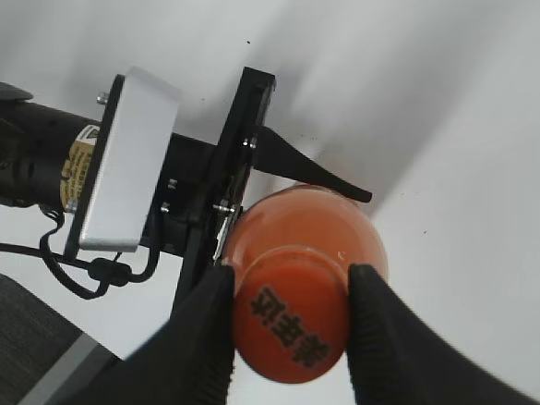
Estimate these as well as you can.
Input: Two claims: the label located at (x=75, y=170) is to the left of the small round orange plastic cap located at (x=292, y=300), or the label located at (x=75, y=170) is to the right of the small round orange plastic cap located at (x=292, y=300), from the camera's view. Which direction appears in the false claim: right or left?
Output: right
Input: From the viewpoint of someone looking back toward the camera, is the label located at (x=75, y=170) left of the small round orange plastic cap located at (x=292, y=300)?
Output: no
